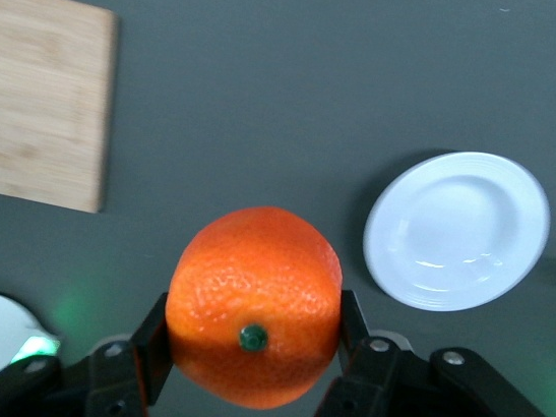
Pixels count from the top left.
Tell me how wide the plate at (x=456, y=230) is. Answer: 23 cm
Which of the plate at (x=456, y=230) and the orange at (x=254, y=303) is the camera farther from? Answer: the plate
